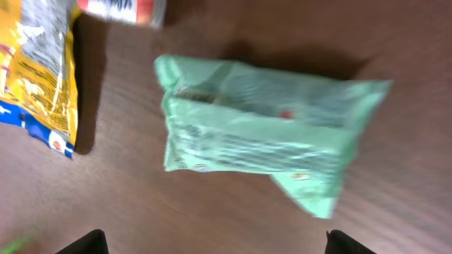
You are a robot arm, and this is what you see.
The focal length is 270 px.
wrist-cam end effector alignment to the pale green plastic packet @ (x=270, y=122) (inches; count right and down as positive) = [+1.2, -1.0]
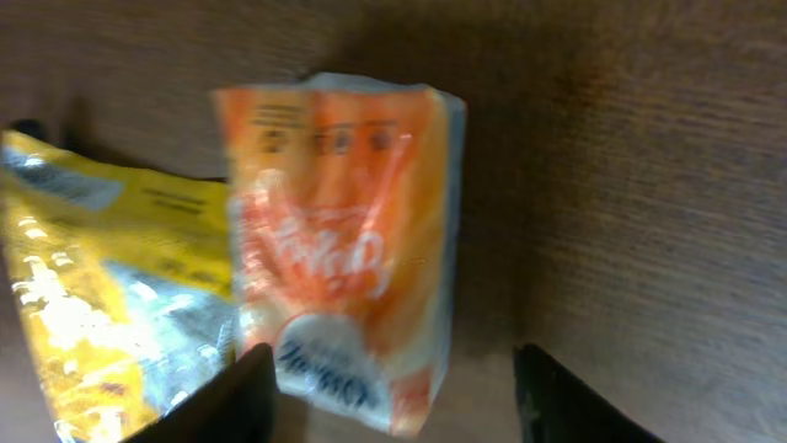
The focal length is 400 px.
wrist-cam end effector alignment to the packet @ (x=346, y=140) (inches; positive means right and down) = [-0.3, -2.1]
